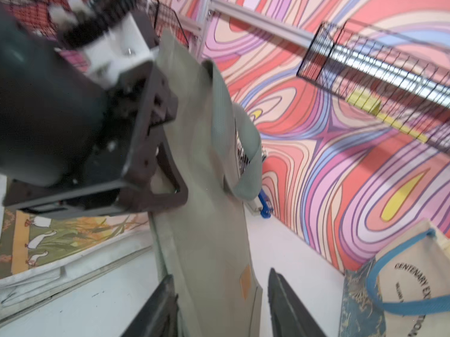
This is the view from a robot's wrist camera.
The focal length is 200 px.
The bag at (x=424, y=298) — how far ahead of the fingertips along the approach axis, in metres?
About 0.141 metres.
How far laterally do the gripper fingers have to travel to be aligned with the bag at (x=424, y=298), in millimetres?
317 millimetres to the right, roughly.
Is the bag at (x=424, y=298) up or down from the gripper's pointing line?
It's down.
